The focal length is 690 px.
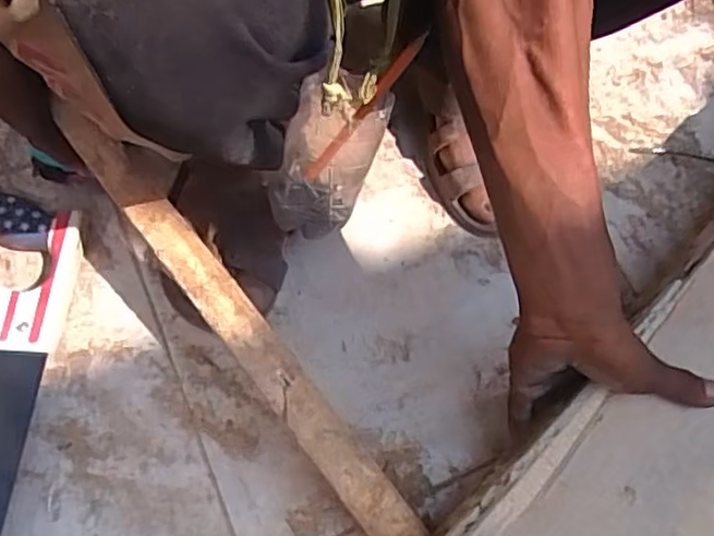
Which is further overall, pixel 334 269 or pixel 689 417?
pixel 334 269

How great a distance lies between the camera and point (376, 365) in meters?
0.576

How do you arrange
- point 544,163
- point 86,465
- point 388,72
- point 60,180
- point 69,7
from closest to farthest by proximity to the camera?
point 69,7 → point 544,163 → point 388,72 → point 86,465 → point 60,180

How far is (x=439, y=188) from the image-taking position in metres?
0.636

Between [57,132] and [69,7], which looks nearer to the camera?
[69,7]

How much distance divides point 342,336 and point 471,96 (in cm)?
25.4

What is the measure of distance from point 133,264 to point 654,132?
51.9 centimetres

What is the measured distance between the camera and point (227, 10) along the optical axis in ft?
0.722

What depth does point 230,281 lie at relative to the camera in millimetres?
486

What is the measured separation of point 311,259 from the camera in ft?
1.994

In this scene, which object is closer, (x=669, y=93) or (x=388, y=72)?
(x=388, y=72)

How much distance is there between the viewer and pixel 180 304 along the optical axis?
580mm

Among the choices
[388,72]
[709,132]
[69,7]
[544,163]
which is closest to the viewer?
[69,7]

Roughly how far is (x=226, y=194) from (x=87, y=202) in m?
0.142

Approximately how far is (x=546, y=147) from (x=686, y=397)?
19.6 centimetres

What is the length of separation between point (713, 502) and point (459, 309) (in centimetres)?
23.9

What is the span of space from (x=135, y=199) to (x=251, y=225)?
0.107 m

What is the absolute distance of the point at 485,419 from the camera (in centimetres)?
56.6

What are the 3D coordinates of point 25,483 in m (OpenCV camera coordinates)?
(-0.245, 0.159, 0.514)

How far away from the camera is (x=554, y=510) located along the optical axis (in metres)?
0.428

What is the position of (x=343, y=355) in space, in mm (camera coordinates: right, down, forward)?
(-11, 73, 577)

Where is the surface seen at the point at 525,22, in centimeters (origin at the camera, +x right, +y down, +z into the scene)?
(9.5, -13.7, 38.4)

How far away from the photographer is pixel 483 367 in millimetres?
583
